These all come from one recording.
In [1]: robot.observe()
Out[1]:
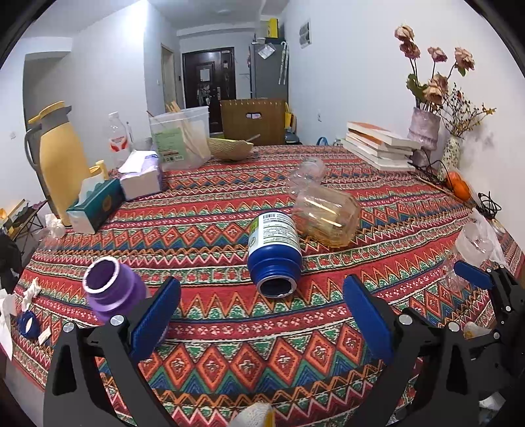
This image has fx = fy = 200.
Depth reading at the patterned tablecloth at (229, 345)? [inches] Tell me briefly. Maybe 7.0 inches.
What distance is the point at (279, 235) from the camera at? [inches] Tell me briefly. Approximately 8.5 inches.
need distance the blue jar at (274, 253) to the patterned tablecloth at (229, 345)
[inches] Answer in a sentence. That's roughly 4.2 inches.
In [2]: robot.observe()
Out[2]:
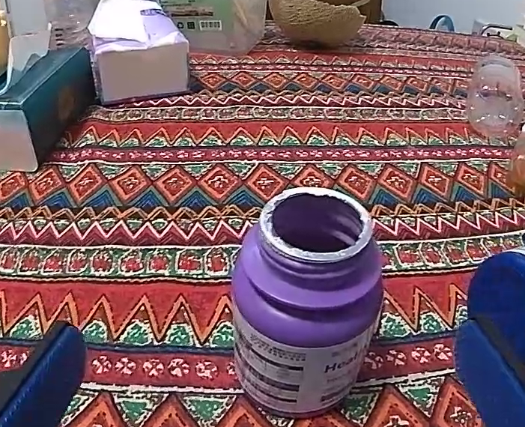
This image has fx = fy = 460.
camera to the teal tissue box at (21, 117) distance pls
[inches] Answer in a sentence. It's 12.9 inches away.
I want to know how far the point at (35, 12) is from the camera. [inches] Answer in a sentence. I'd estimate 92.0 inches.
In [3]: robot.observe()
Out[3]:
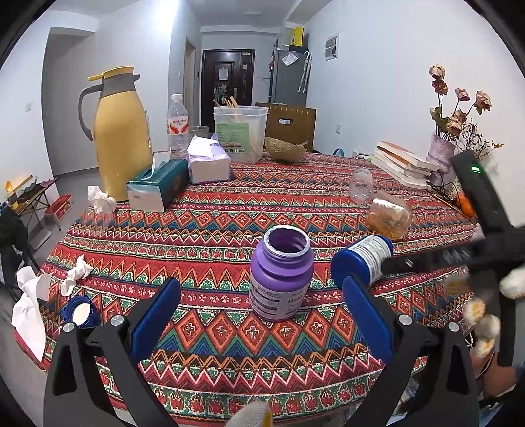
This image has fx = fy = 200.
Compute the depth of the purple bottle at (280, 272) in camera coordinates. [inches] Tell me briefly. Estimated at 6.5 inches.
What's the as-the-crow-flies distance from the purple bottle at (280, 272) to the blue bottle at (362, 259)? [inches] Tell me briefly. About 4.2 inches apart.
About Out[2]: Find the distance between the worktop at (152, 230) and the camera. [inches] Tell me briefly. Approximately 12.3 inches.
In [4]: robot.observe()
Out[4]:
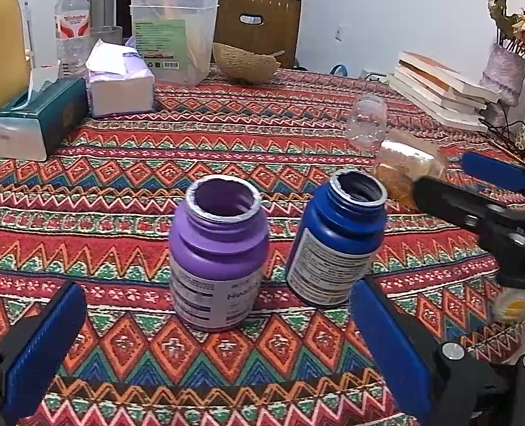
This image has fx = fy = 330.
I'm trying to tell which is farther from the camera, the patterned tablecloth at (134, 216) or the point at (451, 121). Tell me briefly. The point at (451, 121).
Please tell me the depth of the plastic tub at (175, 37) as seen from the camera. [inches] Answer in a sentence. Its depth is about 20.2 inches.
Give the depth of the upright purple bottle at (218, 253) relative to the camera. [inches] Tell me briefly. Maybe 6.8 inches.
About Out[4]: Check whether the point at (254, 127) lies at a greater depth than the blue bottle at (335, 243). Yep
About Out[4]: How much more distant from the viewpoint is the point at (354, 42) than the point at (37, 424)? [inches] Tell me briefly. Approximately 62.8 inches.
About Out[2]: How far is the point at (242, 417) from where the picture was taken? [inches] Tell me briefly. Estimated at 8.1 inches.
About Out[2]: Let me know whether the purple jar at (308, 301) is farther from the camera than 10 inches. Nope
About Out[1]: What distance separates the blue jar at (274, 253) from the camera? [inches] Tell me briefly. Maybe 7.9 inches.
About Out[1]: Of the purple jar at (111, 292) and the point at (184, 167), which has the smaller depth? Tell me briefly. The purple jar at (111, 292), by the look of it.
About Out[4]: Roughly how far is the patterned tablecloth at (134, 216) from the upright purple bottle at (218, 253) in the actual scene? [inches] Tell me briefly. Around 6.2 inches.
